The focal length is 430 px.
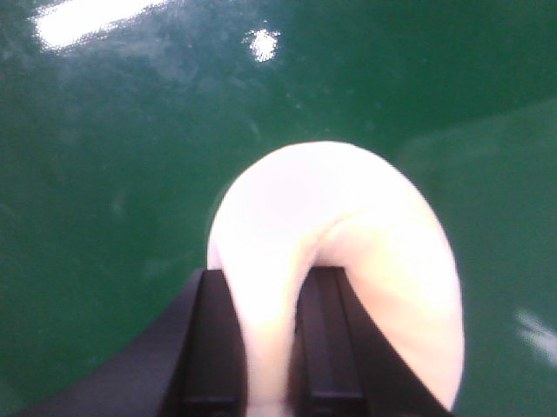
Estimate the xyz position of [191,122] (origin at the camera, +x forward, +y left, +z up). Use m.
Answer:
(0.153, 0.027, 0.024)

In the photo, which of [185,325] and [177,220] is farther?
[177,220]

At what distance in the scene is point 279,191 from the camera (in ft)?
0.348

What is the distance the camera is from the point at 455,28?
17.0 centimetres

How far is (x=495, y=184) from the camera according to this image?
170 millimetres

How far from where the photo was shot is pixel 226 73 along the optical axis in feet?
0.510

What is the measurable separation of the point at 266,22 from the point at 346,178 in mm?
79

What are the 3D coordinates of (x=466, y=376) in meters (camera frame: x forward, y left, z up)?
(0.167, -0.077, -0.073)

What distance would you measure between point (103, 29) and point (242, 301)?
0.111 m

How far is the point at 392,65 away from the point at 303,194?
87 mm

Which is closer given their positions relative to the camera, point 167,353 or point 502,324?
point 167,353

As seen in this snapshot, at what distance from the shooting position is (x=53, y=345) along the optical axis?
144mm

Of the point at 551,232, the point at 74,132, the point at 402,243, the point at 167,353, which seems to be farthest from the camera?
the point at 551,232

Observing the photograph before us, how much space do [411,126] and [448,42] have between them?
37 mm

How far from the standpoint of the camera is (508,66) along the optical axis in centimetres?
17.3

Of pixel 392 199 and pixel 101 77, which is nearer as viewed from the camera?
pixel 392 199

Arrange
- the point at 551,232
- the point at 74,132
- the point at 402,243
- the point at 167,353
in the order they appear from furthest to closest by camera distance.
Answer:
the point at 551,232
the point at 74,132
the point at 402,243
the point at 167,353

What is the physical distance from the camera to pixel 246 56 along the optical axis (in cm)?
15.7

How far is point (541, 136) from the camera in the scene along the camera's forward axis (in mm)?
173

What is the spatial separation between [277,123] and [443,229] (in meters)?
0.080

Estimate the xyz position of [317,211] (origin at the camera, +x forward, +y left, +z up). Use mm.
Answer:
(102, -12, -5)

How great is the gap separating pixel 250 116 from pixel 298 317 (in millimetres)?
85

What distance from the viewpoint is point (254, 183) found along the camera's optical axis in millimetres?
109
